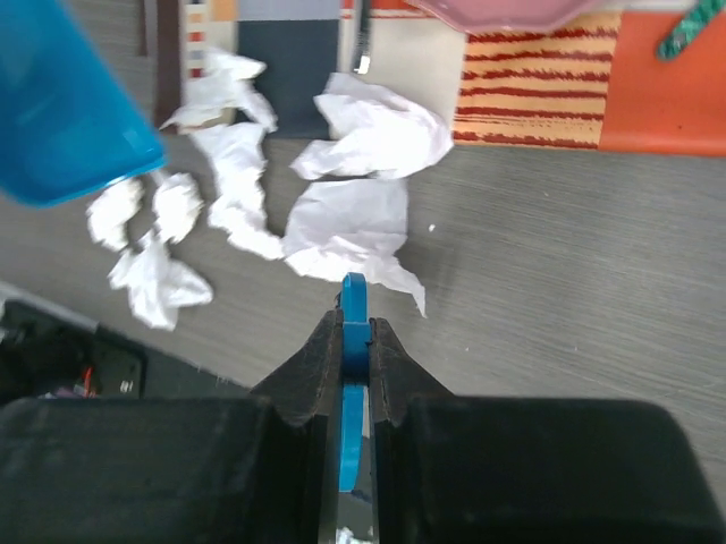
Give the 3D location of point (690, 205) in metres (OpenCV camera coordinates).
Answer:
(0.204, -0.041, 0.275)

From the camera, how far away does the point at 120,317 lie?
0.45 metres

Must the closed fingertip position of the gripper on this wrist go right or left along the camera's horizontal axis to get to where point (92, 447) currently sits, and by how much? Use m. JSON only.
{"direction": "left", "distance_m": 0.017}

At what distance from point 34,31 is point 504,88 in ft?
0.88

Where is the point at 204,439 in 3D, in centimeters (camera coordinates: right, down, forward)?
(-1.2, 1.2, 3.3)

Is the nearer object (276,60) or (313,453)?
(313,453)

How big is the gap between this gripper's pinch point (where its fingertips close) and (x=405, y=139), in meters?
0.19

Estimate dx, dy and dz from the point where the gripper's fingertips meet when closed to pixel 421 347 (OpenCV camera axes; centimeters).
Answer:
(4.8, 4.2, 20.3)

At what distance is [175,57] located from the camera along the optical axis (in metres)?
0.37

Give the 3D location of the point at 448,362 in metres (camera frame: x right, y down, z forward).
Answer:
(0.066, 0.071, 0.347)

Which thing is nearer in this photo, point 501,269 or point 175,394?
point 501,269

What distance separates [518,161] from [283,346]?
0.805ft

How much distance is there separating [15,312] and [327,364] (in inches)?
21.79

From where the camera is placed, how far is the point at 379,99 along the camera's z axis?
322 millimetres

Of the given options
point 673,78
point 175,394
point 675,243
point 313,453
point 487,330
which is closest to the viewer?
point 313,453

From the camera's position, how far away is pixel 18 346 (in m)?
0.42

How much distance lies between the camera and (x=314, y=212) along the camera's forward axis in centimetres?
34.7

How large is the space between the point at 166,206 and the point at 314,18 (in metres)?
0.19

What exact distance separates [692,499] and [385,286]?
32.2cm

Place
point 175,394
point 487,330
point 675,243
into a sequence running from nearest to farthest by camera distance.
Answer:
point 675,243
point 487,330
point 175,394

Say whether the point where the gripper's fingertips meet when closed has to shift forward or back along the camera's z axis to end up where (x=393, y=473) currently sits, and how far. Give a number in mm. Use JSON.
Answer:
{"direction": "back", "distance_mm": 95}

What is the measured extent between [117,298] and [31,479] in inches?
18.76

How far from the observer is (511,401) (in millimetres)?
34

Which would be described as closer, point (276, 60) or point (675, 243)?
point (675, 243)

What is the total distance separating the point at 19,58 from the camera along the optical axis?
239mm

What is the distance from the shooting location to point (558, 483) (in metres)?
0.03

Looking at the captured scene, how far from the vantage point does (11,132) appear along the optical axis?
0.27 metres
